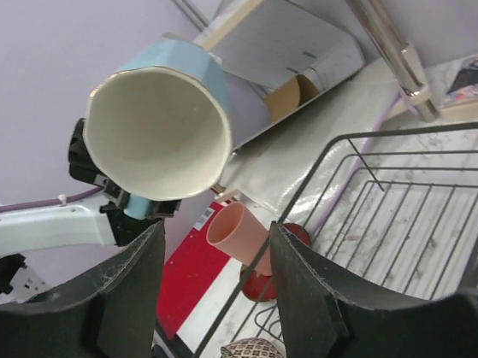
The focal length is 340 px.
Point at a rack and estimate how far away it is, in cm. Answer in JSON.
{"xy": [408, 218], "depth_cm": 47.3}
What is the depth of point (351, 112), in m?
0.629
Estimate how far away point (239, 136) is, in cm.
100.3
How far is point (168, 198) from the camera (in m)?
0.206
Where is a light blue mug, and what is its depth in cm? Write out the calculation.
Location: (157, 128)
Edges: (99, 167), (226, 88)
Span in pixels = sqrt((226 - 99)^2 + (167 - 88)^2) = 150 px
True span: about 8.8 cm
Depth = focal length * true span / span in pixels = 340 * 8.8 / 150 = 19.9 cm
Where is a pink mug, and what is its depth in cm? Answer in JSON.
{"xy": [237, 234], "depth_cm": 52.7}
